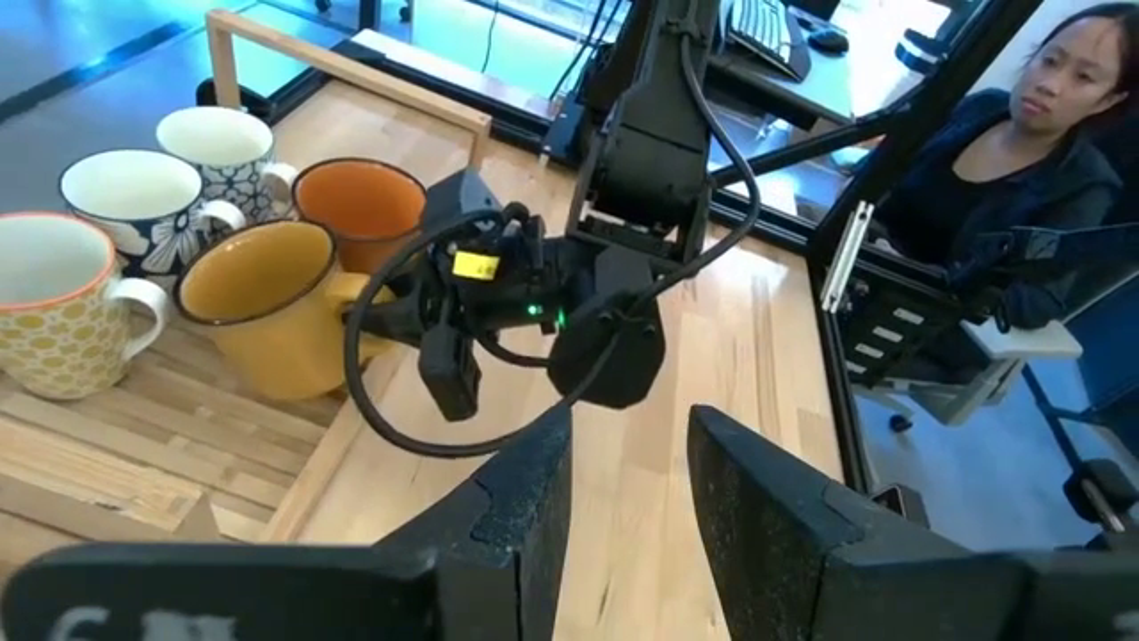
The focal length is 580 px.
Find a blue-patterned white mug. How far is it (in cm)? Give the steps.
Position in the image: (132, 189)
Edge pixels: (110, 235), (190, 167)
Size in the image = sqrt((190 - 110)^2 + (235 - 167)^2) = 105 px
Real size ≈ 7.8 cm
Depth = focal length * real size / size in the image = 580 * 7.8 / 105 = 43.1 cm
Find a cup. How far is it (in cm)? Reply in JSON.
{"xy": [68, 348], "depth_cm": 36.3}
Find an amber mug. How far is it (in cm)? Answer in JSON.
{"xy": [358, 194], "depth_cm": 52.1}
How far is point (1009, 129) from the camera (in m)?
1.08
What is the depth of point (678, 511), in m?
0.50
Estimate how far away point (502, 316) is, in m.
0.38
